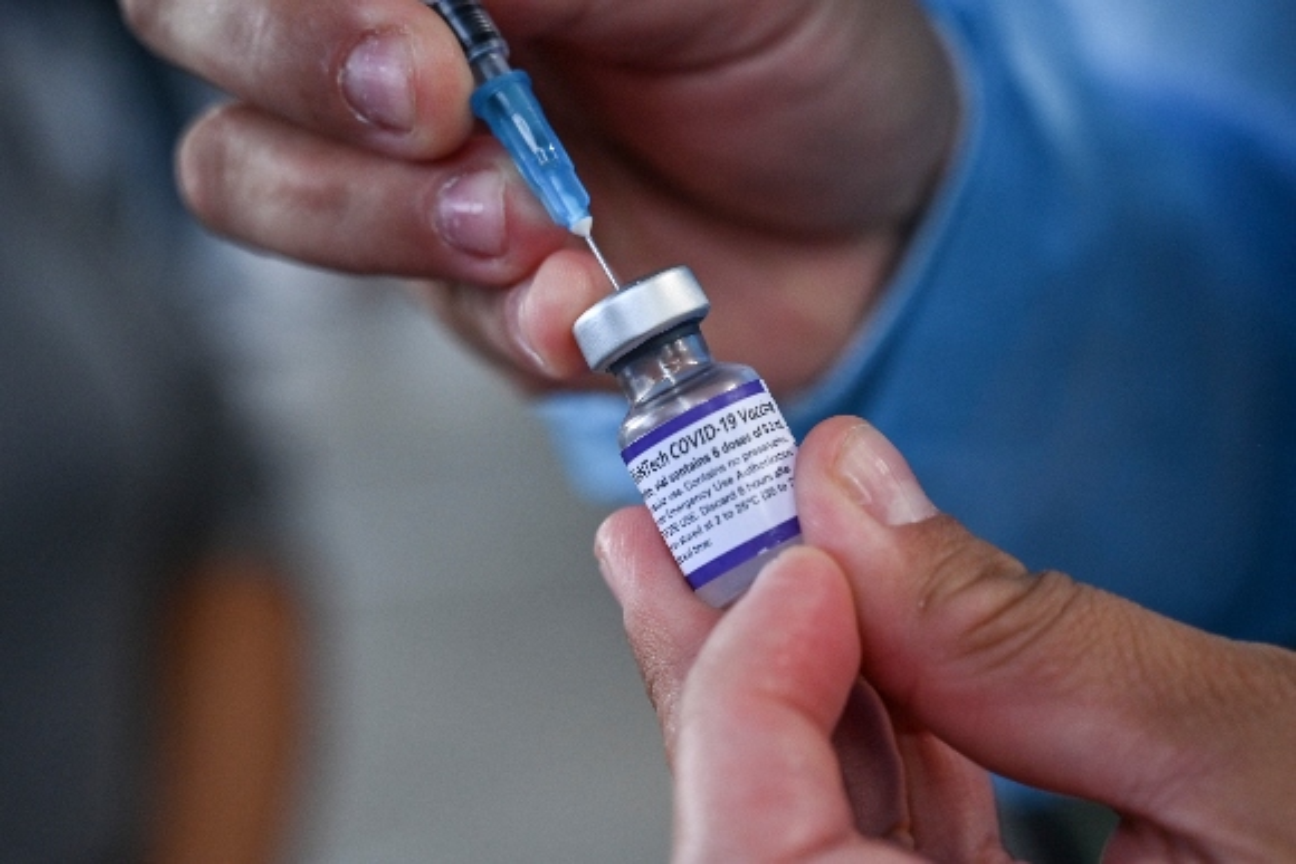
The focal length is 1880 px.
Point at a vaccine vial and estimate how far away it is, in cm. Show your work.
Location: (696, 434)
Edges: (633, 282), (754, 577)
Apparent size = √((754 − 633)² + (577 − 282)²) = 319 px
Physical size ≈ 3.2 cm
Distance = focal length × physical size / apparent size = 1880 × 3.2 / 319 = 18.9 cm
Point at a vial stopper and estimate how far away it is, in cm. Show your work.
Location: (640, 315)
Edges: (582, 347), (698, 284)
Apparent size = √((698 − 582)² + (347 − 284)²) = 132 px
Physical size ≈ 1.3 cm
Distance = focal length × physical size / apparent size = 1880 × 1.3 / 132 = 18.5 cm
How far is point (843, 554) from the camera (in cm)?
18.0
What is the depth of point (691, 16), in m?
0.24
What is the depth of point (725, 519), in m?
0.18
